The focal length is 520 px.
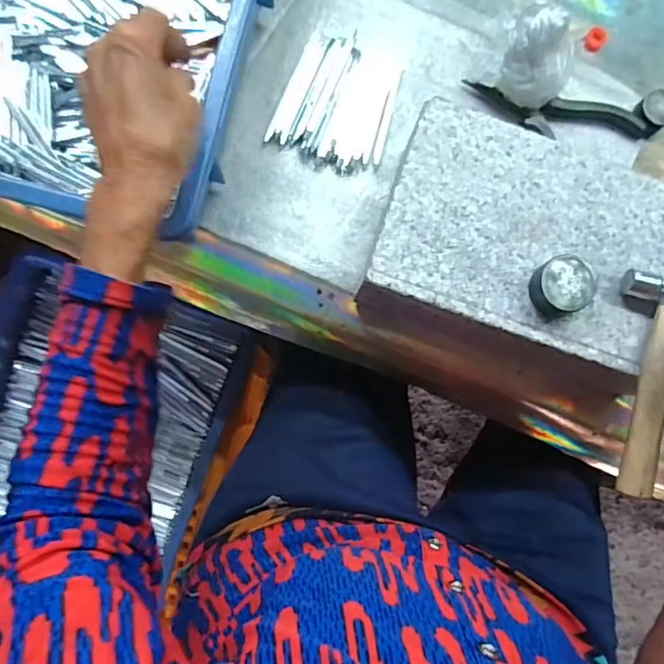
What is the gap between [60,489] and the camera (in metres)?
0.272

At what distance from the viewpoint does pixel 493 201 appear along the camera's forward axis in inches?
14.60

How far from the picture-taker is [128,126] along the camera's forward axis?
0.297 m

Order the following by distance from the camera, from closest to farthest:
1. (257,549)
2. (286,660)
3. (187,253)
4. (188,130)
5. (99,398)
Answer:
(286,660)
(99,398)
(188,130)
(257,549)
(187,253)

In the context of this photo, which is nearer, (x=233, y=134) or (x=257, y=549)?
(x=257, y=549)

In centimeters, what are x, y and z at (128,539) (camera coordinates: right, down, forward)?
(-11.6, 12.0, 29.4)

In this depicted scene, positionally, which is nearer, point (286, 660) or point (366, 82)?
point (286, 660)

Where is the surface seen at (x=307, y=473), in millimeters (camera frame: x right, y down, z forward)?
(-20, 124, 442)

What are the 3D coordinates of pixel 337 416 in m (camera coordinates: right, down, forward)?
(0.006, 0.082, 0.484)

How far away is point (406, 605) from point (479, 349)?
0.226 meters

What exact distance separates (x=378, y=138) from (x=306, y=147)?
0.060 m

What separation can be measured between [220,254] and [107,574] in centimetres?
27.0

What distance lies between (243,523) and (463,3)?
1.598 ft

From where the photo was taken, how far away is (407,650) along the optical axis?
24.1 centimetres

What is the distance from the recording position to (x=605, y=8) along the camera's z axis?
1.623 feet

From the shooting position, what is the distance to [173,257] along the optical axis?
45.7cm

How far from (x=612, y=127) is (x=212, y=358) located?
0.475m

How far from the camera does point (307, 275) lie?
0.437m

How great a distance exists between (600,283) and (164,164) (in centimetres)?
29.1

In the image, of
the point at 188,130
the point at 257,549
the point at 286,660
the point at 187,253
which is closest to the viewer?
the point at 286,660

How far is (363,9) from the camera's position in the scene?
1.566ft

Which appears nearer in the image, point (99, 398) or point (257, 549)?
point (99, 398)

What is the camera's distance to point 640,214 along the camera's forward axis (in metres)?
0.373
